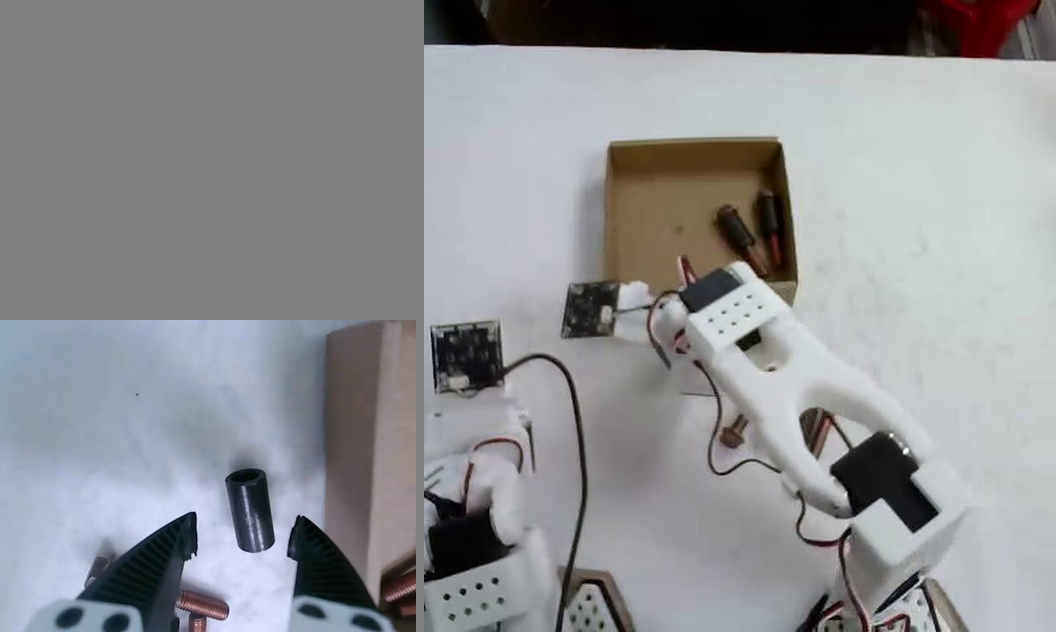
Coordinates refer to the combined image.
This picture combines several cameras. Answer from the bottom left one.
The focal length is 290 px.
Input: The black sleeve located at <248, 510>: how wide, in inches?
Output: 0.7
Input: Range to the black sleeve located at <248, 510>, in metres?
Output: 0.122
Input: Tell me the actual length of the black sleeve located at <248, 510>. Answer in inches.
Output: 1.5
